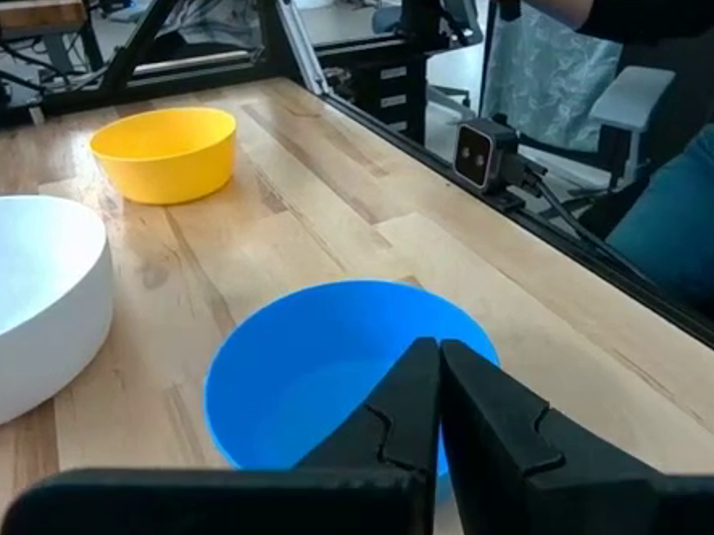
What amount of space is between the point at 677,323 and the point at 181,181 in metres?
0.381

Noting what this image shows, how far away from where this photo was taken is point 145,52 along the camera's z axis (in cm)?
68.5

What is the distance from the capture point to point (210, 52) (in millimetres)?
789

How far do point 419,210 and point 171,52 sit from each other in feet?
1.708

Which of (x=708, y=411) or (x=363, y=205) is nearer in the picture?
(x=708, y=411)

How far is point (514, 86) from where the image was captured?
2302mm

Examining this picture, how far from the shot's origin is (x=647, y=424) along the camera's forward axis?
0.246m

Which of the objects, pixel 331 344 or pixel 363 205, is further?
pixel 363 205

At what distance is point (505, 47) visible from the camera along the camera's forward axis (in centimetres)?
227.9

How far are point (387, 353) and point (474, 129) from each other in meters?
0.225

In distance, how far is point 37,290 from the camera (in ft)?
1.133

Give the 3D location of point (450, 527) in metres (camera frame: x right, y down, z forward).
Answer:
(0.039, 0.109, 0.212)

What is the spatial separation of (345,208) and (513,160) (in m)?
0.141

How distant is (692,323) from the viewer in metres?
0.301

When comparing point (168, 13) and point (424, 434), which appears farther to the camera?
point (168, 13)

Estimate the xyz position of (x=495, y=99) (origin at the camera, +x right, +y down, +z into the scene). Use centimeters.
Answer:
(65.2, -78.8, 242.1)

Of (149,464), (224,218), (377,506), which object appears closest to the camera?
(377,506)

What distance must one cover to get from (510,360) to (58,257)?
28.4cm

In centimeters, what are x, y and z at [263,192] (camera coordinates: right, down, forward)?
(-8.2, -6.6, 47.0)

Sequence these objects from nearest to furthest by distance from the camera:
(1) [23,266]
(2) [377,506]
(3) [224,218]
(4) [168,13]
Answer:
(2) [377,506] < (1) [23,266] < (3) [224,218] < (4) [168,13]

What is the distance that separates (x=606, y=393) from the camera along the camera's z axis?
0.864ft

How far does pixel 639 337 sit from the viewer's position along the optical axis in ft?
0.967

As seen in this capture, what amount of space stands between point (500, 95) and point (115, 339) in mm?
2382
